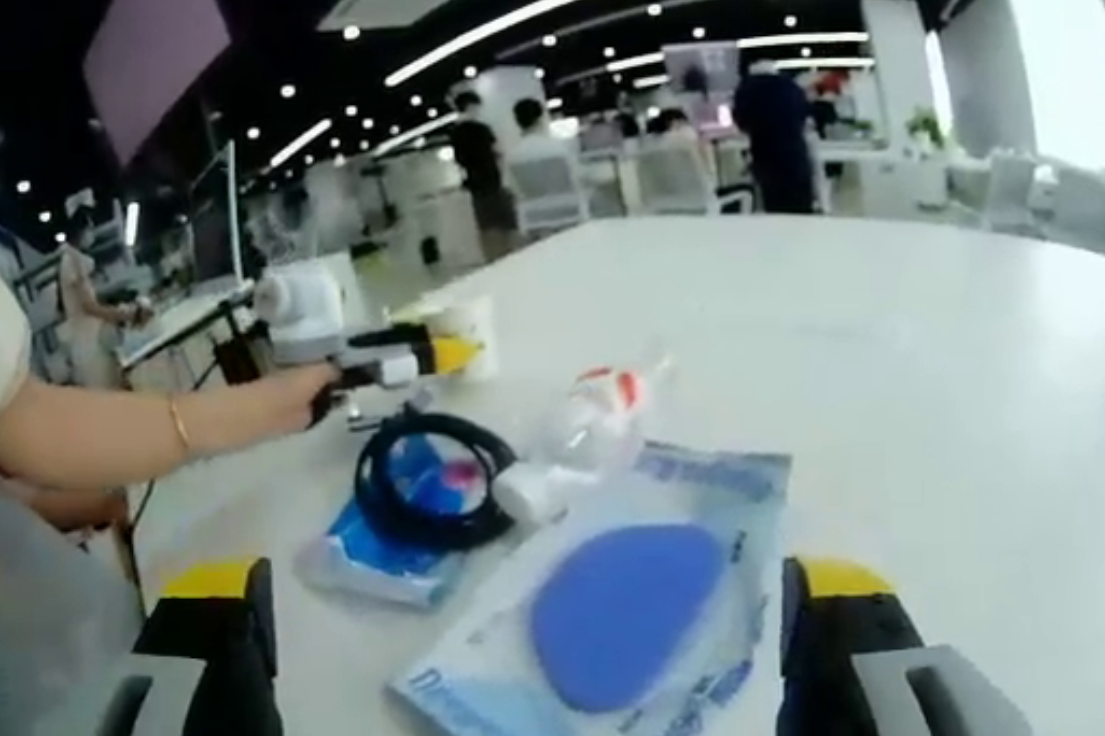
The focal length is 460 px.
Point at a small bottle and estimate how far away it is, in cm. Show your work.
Location: (591, 437)
Edges: (554, 405), (625, 468)
Span in the image = sqrt((625 - 554)^2 + (468 - 405)^2) = 95 px
True span ≈ 6.0 cm
Depth = focal length * true span / span in the image = 460 * 6.0 / 95 = 29.1 cm
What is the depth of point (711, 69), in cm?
252.2
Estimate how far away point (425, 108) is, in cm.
482.5
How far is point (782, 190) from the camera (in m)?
2.131
